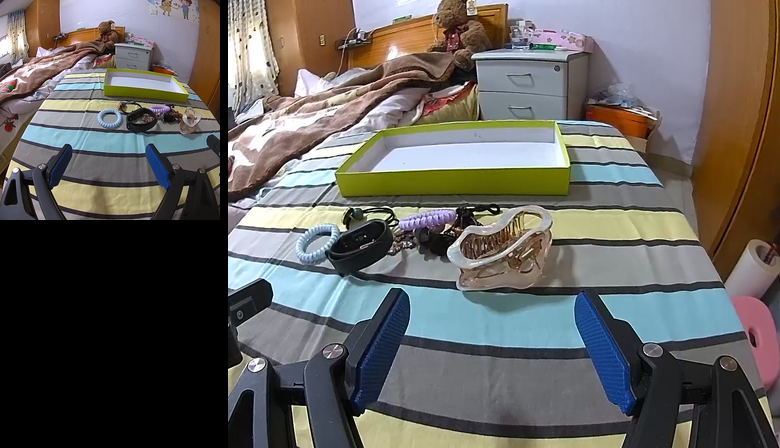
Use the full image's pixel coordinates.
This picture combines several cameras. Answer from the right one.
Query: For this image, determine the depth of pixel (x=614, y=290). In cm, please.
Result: 19.7 centimeters
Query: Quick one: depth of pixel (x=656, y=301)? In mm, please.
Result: 185 millimeters
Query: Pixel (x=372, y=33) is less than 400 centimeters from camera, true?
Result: yes
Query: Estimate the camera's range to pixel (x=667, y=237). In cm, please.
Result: 23.7 centimeters
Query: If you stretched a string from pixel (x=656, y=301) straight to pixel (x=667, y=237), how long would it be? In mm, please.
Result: 79 millimeters
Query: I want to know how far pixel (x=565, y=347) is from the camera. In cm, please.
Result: 16.4 centimeters
